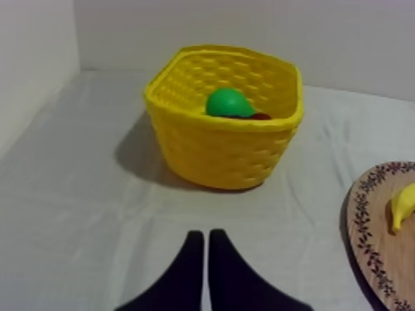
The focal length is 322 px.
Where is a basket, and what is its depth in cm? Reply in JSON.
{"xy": [227, 124], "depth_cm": 31.2}
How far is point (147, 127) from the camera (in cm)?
49.4
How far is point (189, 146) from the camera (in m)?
0.345
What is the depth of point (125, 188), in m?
0.390
